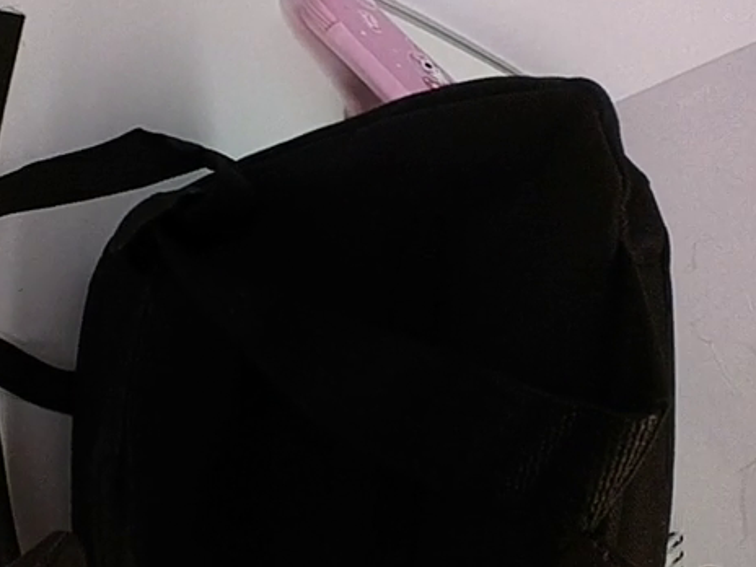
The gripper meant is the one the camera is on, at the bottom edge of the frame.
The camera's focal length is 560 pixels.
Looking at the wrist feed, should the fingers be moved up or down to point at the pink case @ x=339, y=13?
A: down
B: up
B
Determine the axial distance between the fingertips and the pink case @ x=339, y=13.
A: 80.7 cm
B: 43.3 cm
B
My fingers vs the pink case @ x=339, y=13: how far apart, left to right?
right 0.8 cm
